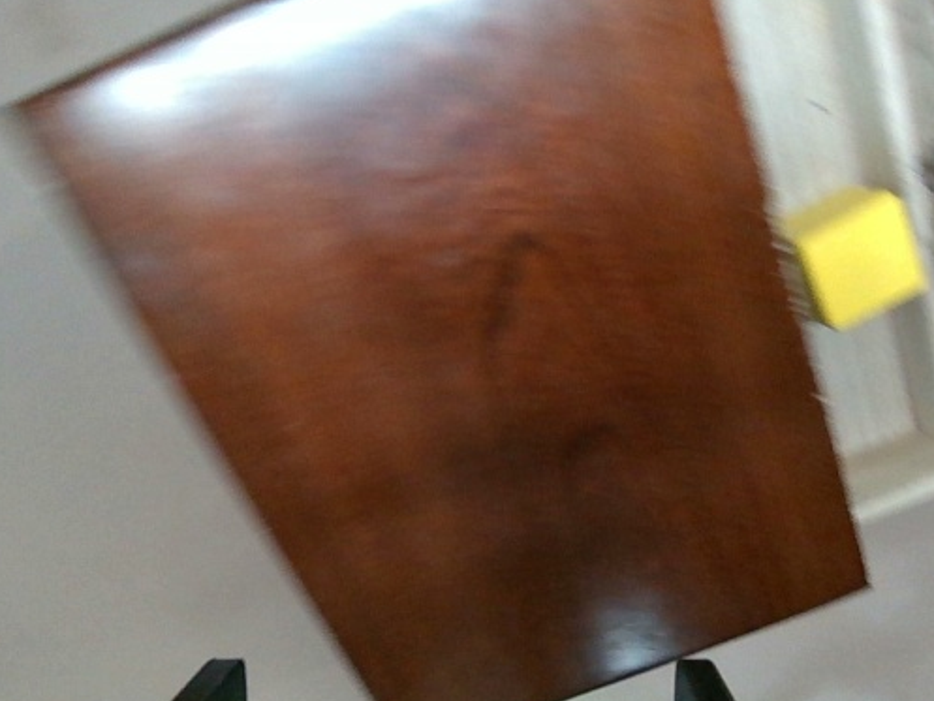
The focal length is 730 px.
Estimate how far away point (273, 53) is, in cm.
26.0
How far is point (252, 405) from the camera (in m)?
0.307
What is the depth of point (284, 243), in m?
0.284
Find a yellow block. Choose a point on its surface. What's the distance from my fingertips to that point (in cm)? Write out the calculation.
Where the fingertips would meet: pixel (461, 678), depth ≈ 16.4 cm
Yellow block: pixel (854, 239), depth ≈ 35.5 cm
Ahead = object depth - fingertip depth = 35.5 - 16.4 = 19.1 cm
Right of the fingertips ≈ 18.0 cm
Down from the fingertips ≈ -14.2 cm
Straight-line distance = sqrt(ahead^2 + right^2 + down^2) = sqrt(19.1^2 + 18.0^2 + (-14.2)^2) = 29.8 cm
